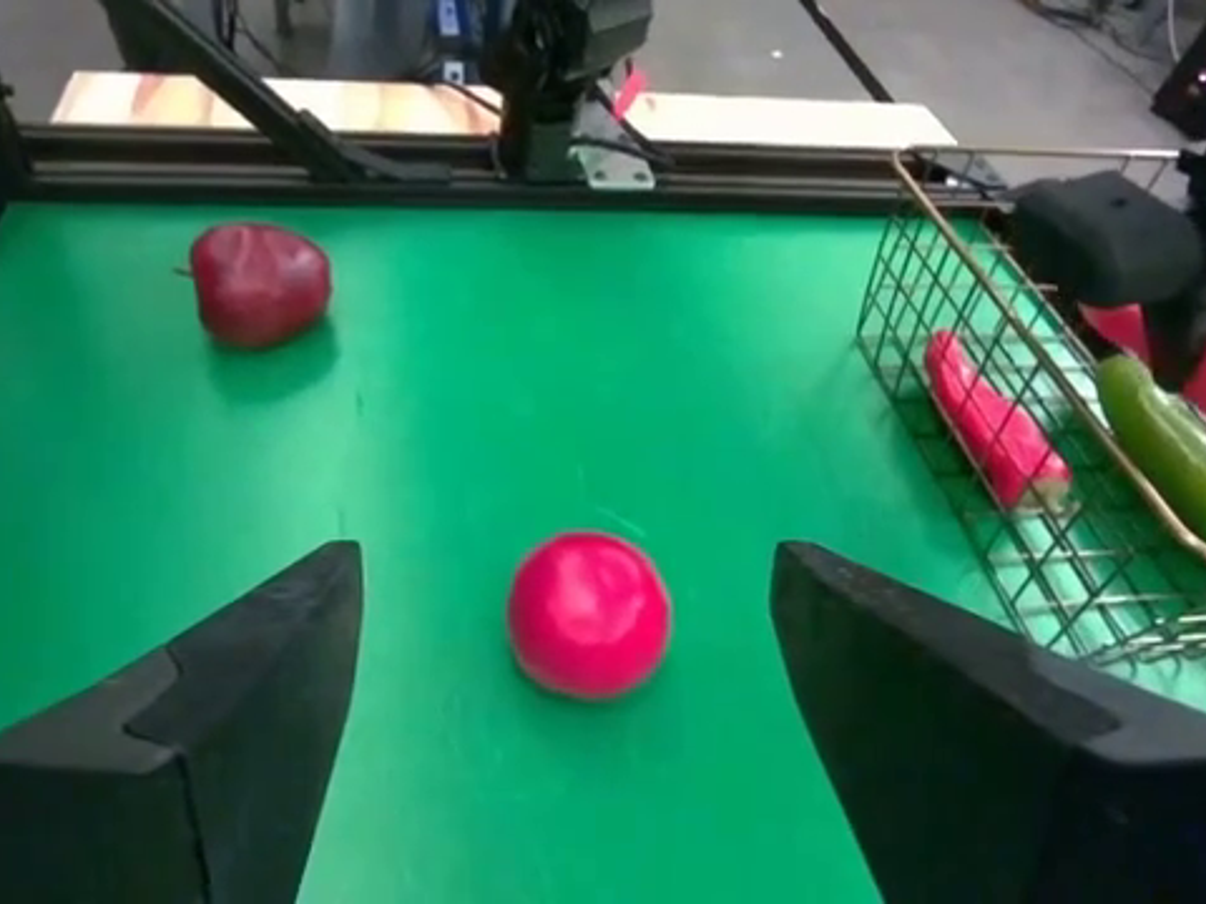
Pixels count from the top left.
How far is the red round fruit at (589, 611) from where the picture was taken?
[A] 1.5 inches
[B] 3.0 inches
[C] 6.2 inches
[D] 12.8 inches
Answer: [D] 12.8 inches
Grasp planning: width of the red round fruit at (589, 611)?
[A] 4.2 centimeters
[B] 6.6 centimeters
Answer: [B] 6.6 centimeters
